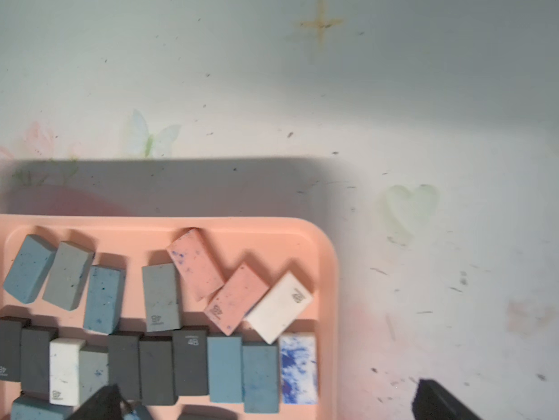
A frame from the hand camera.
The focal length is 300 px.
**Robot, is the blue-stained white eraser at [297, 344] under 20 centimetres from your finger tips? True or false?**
true

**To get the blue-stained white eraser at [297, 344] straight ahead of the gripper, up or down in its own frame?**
down

